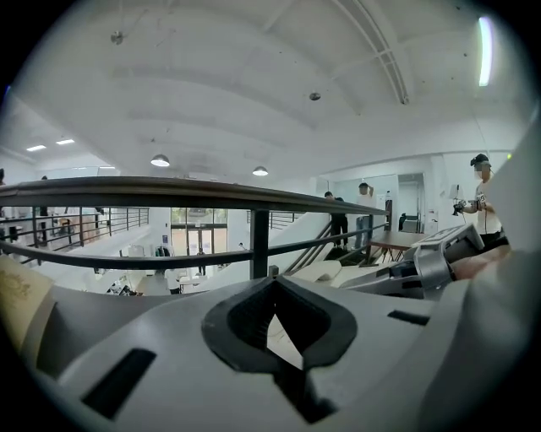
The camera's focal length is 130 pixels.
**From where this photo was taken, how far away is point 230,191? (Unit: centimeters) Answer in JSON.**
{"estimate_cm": 38}

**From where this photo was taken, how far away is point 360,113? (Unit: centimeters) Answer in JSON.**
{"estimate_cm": 241}

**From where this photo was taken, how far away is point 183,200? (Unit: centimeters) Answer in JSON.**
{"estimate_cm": 31}

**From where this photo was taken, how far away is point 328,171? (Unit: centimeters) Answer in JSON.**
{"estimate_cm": 353}

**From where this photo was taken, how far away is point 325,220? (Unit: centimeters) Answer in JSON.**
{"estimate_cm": 336}

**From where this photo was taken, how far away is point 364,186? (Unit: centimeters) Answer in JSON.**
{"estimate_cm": 275}

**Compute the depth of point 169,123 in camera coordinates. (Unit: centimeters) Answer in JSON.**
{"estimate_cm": 282}

